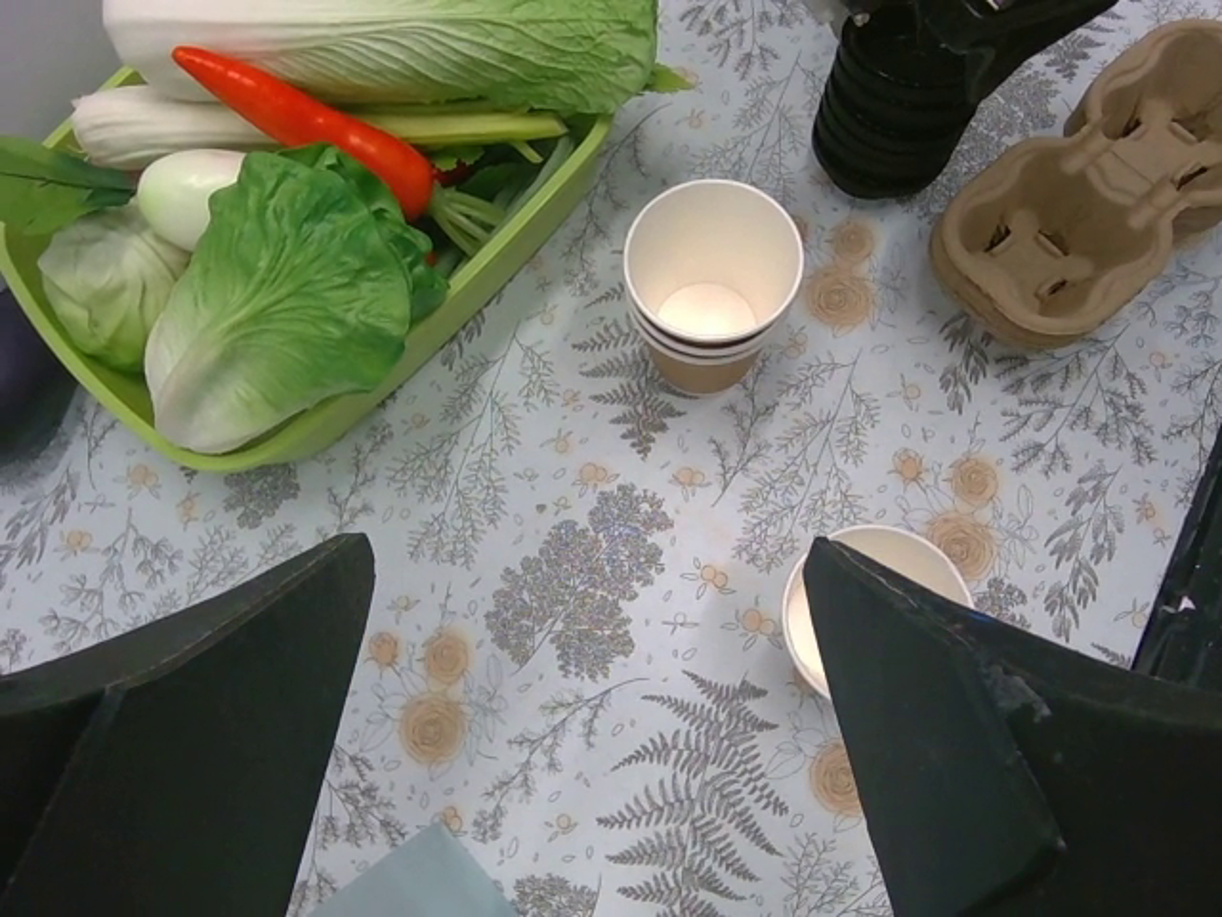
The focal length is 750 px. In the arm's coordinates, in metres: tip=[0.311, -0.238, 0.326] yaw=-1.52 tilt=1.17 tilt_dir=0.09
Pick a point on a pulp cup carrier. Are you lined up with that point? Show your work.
Pulp cup carrier: pixel (1089, 191)
Spot straight below the gripper: (638, 643)
Error right in the image: about 0.258 m
Error up in the image: about 0.241 m
Image right, in the arm's axes = (cos(yaw), sin(yaw)) = (cos(-1.52), sin(-1.52)) = (0.051, -0.999)
Image up, in the arm's axes = (-sin(yaw), cos(yaw)) = (0.999, 0.051)
Move = error right * image right + error up * image up = 0.258 * (0.051, -0.999) + 0.241 * (0.999, 0.051) = (0.254, -0.245) m
New position = tip + move = (0.311, -0.238) + (0.254, -0.245) = (0.565, -0.483) m
Distance to move = sqrt(0.254^2 + (-0.245)^2) = 0.353 m
Lined up (within 0.02 m)? 0.353 >= 0.02, so no
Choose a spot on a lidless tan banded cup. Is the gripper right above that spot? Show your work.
Lidless tan banded cup: pixel (709, 289)
Spot straight below the gripper: (638, 643)
Error right in the image: about 0.045 m
Error up in the image: about 0.203 m
Image right, in the arm's axes = (cos(yaw), sin(yaw)) = (cos(-1.52), sin(-1.52)) = (0.051, -0.999)
Image up, in the arm's axes = (-sin(yaw), cos(yaw)) = (0.999, 0.051)
Move = error right * image right + error up * image up = 0.045 * (0.051, -0.999) + 0.203 * (0.999, 0.051) = (0.205, -0.035) m
New position = tip + move = (0.311, -0.238) + (0.205, -0.035) = (0.516, -0.273) m
Distance to move = sqrt(0.205^2 + (-0.035)^2) = 0.208 m
Lined up (within 0.02 m)? 0.208 >= 0.02, so no
